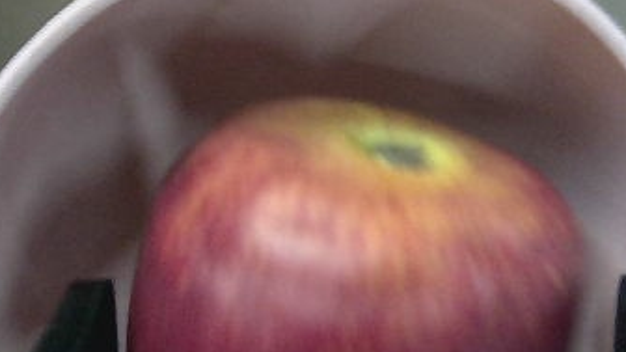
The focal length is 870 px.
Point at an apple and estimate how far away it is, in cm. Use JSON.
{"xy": [356, 282], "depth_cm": 12.5}
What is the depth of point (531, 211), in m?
0.140
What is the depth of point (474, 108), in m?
0.183
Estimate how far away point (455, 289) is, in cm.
12.7
